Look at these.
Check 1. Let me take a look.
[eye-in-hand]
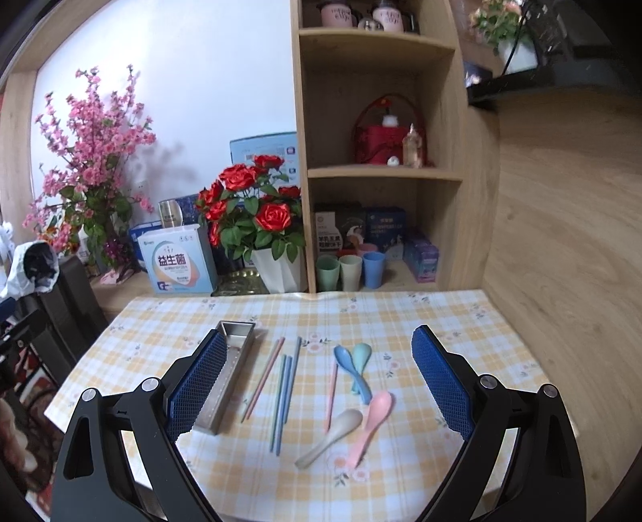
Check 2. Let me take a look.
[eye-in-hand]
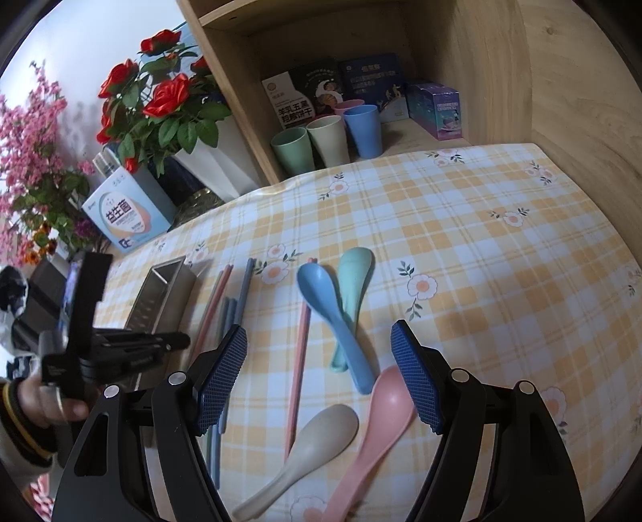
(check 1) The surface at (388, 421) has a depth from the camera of 33.8 cm.
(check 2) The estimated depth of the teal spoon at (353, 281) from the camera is 24.1 cm.
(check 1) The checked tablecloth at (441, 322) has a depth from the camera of 56.2 cm.
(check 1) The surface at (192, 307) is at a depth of 67.9 cm.
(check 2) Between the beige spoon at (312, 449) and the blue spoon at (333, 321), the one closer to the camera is the beige spoon.
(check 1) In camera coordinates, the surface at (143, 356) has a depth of 48.1 cm.
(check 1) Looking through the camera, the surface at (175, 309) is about 67.2 cm away.
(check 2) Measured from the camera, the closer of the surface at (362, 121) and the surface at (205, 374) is the surface at (205, 374).
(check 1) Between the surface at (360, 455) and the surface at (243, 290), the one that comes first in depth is the surface at (360, 455).
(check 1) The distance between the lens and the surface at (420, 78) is 62.6 cm.
